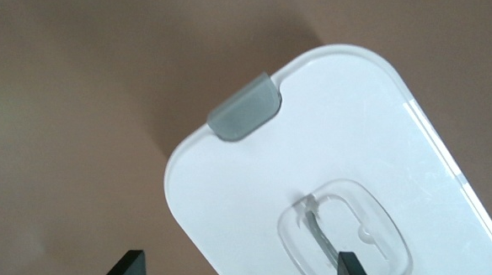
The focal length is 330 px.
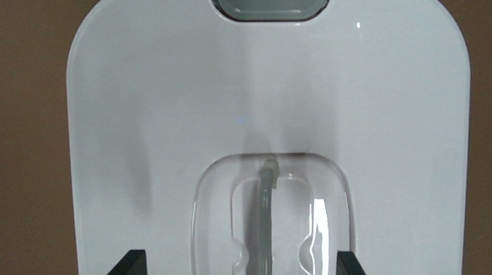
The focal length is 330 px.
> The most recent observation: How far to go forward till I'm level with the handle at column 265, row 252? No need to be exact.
~3 cm.
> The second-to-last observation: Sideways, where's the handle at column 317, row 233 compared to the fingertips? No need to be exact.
6 cm right.
